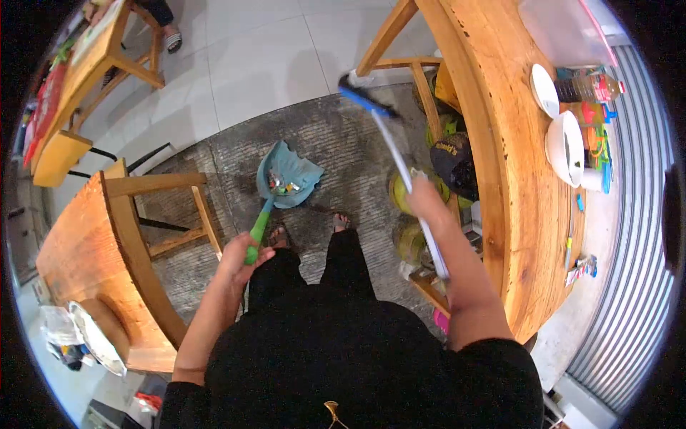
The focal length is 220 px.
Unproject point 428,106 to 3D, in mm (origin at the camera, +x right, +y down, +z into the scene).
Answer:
(391, -528, 874)

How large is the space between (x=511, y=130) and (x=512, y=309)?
0.445m

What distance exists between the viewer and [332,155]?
3.541 feet

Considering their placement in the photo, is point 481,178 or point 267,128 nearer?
point 481,178

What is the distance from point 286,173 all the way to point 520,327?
1.166 m

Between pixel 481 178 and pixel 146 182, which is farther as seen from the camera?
pixel 146 182

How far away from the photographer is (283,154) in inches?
40.43

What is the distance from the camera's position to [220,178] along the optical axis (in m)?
1.005

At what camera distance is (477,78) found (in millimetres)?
304

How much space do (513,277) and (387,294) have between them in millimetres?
959

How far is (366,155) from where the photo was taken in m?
1.114

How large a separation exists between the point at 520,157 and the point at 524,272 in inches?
11.05

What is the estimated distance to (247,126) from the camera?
3.164 ft

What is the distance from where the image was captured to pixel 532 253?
1.280ft

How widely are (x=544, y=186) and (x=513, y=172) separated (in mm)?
154

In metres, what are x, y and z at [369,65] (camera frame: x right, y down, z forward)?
(0.108, -0.655, 0.767)

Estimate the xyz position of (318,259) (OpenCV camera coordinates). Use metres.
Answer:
(-0.142, 0.218, 1.185)

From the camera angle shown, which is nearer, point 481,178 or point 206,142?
point 481,178

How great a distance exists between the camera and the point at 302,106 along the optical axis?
0.995 metres

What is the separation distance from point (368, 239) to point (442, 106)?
81.2cm

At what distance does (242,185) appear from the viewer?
102.6 centimetres
